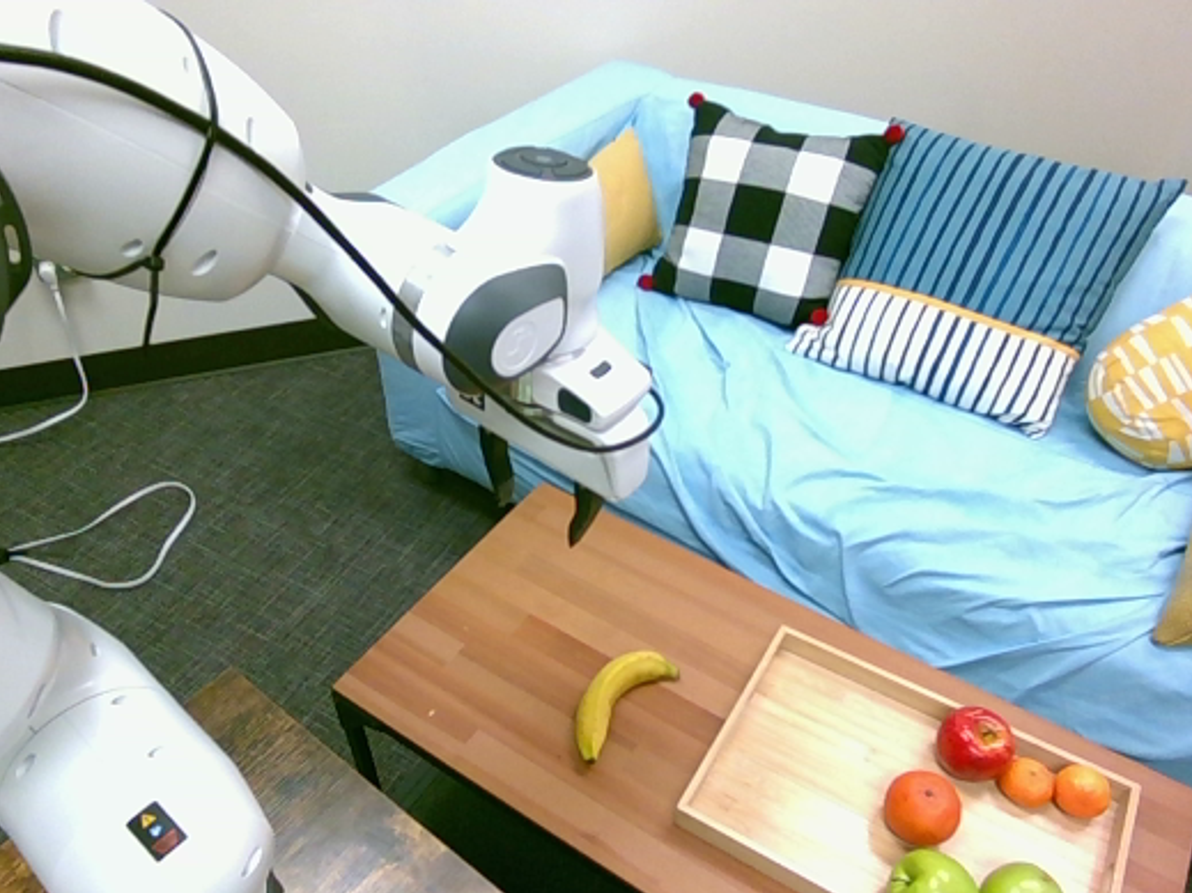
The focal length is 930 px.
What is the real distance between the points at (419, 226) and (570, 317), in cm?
12.3
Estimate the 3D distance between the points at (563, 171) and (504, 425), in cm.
24.9
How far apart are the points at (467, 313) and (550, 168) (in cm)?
12.2
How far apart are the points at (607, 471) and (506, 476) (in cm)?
14.7
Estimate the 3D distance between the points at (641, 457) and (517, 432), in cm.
12.0
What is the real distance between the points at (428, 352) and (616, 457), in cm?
18.9
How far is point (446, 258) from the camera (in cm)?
61.2
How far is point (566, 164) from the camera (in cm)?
63.6
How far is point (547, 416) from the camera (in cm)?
77.8
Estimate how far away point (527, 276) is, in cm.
60.9
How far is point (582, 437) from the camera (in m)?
0.762
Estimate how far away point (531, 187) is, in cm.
61.4
